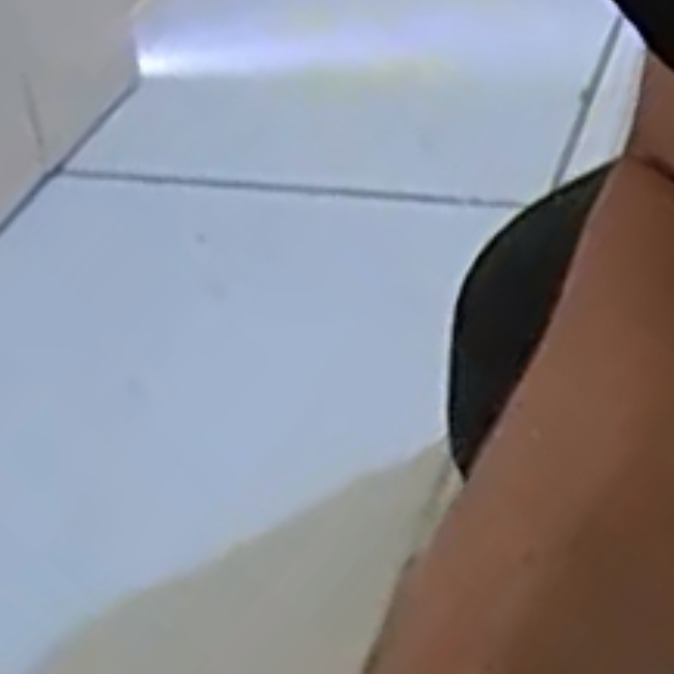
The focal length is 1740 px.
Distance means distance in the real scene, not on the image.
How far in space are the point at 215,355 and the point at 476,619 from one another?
13.91 inches

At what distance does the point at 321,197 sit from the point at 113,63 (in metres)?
0.152

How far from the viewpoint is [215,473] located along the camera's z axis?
0.628 m

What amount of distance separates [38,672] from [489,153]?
32.0 centimetres

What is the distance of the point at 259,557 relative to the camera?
0.593 meters

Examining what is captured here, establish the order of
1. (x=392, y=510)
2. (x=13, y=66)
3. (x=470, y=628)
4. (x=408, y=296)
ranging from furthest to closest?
1. (x=13, y=66)
2. (x=408, y=296)
3. (x=392, y=510)
4. (x=470, y=628)

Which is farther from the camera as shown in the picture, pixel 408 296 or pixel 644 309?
pixel 408 296

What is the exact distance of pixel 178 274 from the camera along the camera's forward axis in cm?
72.2

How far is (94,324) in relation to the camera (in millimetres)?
700

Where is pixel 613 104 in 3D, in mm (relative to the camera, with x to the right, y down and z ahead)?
(128, -108, 792)

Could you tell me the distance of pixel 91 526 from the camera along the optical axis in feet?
2.025

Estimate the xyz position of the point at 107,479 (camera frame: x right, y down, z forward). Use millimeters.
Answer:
(-81, 50, 633)

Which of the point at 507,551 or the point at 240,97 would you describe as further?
the point at 240,97

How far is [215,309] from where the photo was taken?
69.8 cm

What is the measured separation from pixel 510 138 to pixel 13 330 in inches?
9.31

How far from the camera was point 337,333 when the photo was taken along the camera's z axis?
67.2cm

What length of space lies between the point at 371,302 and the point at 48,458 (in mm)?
135

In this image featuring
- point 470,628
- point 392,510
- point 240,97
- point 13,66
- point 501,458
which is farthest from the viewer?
point 240,97

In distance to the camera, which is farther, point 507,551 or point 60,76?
point 60,76

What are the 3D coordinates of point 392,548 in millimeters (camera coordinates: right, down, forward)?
(19, 71, 589)

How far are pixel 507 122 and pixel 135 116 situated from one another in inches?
7.12

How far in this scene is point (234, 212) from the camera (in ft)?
2.481

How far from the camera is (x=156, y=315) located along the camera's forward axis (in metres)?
0.700
